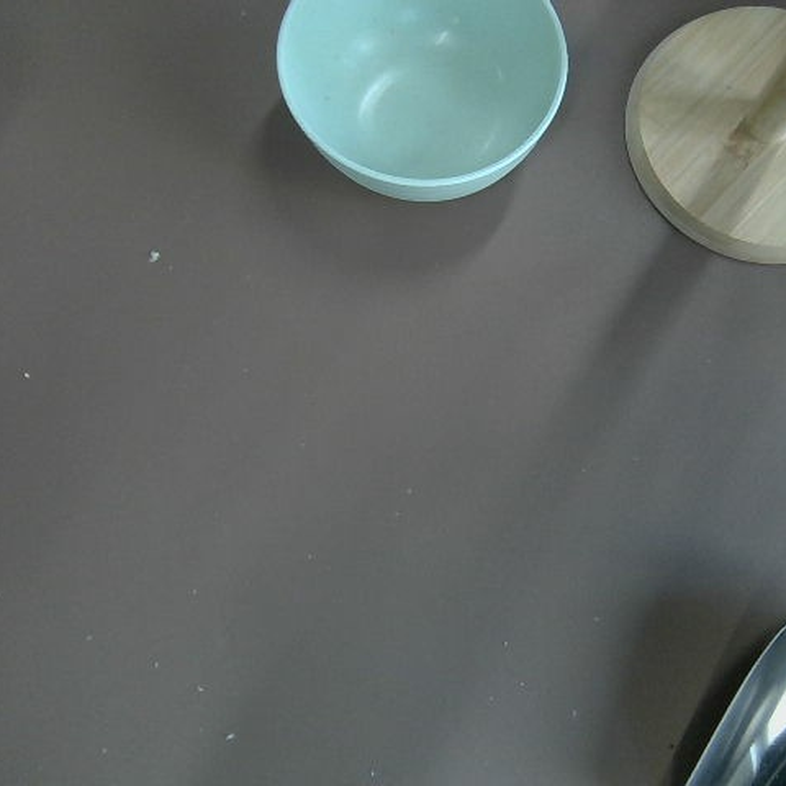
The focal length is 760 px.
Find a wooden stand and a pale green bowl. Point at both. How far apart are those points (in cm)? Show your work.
Wooden stand: pixel (767, 138), depth ~ 39.5 cm
Pale green bowl: pixel (424, 97), depth ~ 40.0 cm
Offset in the image plane ~ 18.1 cm
Depth offset = 40.0 - 39.5 = 0.5 cm
Distance = sqrt(offset in the image plane**2 + depth offset**2) = sqrt(18.1**2 + 0.5**2) = 18.1 cm
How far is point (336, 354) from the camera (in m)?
0.373
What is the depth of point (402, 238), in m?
0.389
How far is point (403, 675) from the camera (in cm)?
34.0
